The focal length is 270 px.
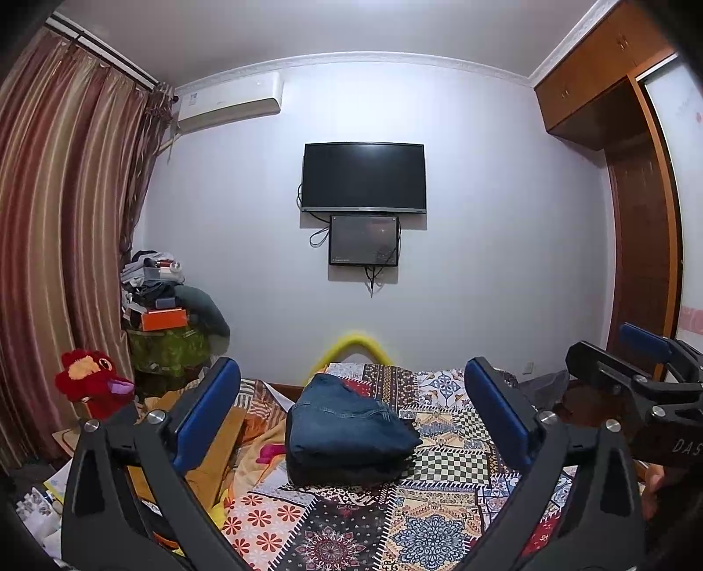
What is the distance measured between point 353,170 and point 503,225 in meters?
1.007

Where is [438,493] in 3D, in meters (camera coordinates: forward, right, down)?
(0.395, 0.170, 0.415)

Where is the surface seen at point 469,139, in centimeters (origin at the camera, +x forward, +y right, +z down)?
(148.5, 77.8, -95.8)

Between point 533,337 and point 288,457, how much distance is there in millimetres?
1802

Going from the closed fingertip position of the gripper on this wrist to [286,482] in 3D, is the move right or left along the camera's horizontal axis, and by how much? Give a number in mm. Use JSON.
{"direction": "left", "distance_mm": 140}

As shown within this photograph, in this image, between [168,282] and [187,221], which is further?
[187,221]

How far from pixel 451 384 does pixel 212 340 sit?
156.3 cm

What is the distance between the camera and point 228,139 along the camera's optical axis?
5.111 ft

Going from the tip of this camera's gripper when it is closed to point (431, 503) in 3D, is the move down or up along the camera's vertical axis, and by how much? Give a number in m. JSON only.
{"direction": "down", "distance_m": 0.383}

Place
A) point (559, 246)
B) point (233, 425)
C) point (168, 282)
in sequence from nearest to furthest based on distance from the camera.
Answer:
point (233, 425) < point (168, 282) < point (559, 246)

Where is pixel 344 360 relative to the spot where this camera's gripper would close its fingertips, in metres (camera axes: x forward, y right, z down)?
(1.497, -0.048, 0.444)

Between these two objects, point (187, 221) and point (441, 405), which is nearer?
point (441, 405)

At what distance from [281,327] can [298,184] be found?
0.896 meters

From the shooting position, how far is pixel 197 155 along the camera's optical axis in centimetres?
157.6

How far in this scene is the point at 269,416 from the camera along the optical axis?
36.90 inches

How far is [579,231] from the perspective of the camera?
1486 millimetres

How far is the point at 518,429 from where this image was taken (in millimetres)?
68

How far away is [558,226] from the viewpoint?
1496mm

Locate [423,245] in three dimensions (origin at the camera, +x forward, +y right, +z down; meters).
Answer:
(1.562, 0.421, -0.228)

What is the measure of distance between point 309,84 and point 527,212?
68.47 inches

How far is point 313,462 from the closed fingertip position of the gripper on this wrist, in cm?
42.6

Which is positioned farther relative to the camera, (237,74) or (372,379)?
(237,74)

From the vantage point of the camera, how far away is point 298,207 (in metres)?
1.577

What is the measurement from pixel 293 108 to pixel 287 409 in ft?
5.840

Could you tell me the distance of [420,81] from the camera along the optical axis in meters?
1.461

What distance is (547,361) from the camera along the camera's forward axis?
1.586 meters

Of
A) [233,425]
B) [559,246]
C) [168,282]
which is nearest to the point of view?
[233,425]
